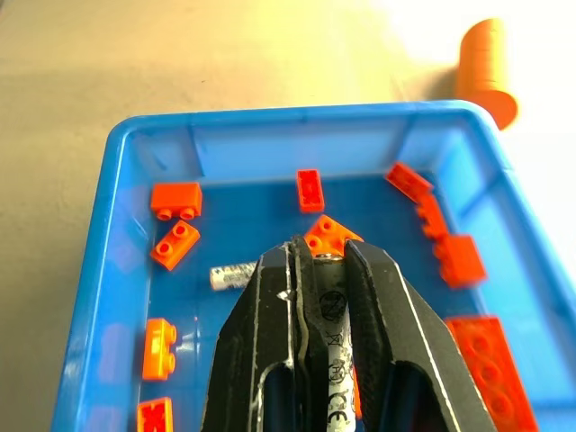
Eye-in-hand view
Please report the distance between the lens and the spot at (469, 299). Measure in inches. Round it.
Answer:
9 in
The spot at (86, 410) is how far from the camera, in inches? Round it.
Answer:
6 in
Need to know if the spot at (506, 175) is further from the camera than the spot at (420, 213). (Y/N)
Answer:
N
